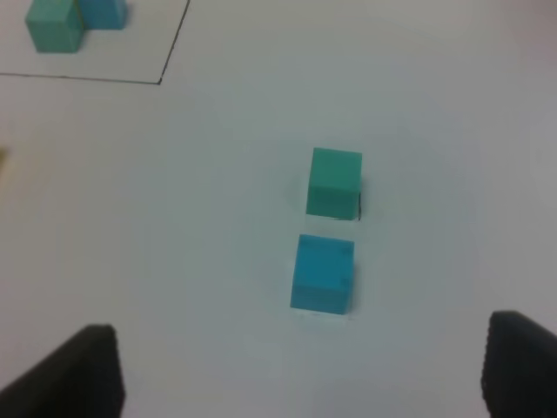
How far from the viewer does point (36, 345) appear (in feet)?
1.174

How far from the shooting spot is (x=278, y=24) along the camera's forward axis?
0.582 metres

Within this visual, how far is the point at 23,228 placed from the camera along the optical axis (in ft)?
1.365

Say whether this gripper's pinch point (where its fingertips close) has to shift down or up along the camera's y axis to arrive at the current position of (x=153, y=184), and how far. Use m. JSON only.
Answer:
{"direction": "up", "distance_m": 0.054}

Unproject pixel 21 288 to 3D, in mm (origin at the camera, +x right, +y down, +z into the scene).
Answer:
(-185, 55, 384)

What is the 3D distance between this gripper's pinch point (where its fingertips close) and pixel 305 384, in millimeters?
240

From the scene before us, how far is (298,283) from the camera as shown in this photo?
1.179 feet

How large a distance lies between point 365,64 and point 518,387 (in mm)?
478

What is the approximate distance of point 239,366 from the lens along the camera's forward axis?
1.153 feet

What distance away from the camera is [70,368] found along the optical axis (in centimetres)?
9.6

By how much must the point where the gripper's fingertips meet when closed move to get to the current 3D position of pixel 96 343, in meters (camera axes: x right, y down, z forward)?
(-0.041, -0.004, -0.013)

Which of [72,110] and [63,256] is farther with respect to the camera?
[72,110]

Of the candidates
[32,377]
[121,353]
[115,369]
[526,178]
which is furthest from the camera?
[526,178]

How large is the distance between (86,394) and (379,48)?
52.4 cm

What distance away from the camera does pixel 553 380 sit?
0.305ft

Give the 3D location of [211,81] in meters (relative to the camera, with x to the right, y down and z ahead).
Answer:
(-0.064, -0.130, 0.523)

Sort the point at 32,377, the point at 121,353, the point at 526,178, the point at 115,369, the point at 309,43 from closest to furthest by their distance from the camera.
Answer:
1. the point at 32,377
2. the point at 115,369
3. the point at 121,353
4. the point at 526,178
5. the point at 309,43

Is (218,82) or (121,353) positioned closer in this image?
(121,353)

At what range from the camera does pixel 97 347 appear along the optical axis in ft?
0.351

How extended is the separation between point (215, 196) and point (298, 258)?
10.7cm

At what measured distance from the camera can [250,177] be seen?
0.450 m

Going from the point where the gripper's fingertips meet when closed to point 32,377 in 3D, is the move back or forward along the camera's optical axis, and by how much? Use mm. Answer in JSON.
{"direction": "back", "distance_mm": 27}

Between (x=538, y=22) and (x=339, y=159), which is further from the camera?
(x=538, y=22)

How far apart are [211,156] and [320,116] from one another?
112 millimetres

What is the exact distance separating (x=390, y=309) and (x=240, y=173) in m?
0.170

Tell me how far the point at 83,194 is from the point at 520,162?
0.377 metres

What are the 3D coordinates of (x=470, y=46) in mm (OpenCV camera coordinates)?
(207, -177, 566)
